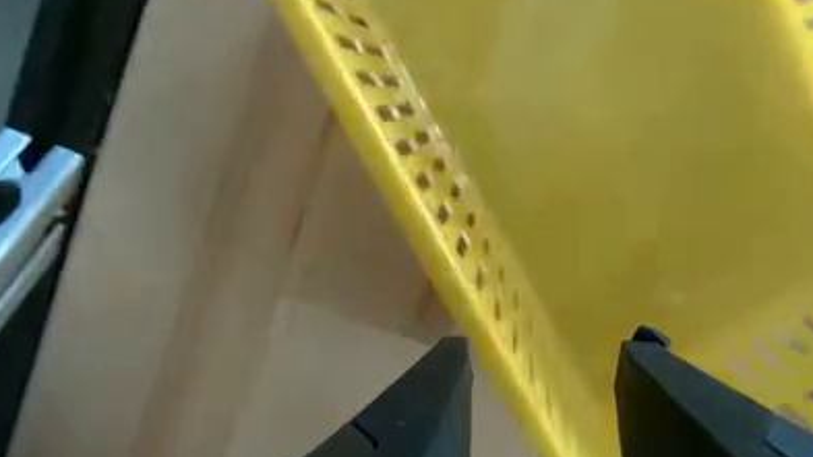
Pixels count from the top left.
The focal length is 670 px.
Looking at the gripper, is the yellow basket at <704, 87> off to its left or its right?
Right for the yellow basket at <704, 87>.
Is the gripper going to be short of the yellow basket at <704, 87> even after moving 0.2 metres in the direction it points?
no
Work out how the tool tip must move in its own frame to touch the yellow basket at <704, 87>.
It's 0.046 metres to the right, 0.034 metres up and 0.078 metres forward in the gripper's frame.
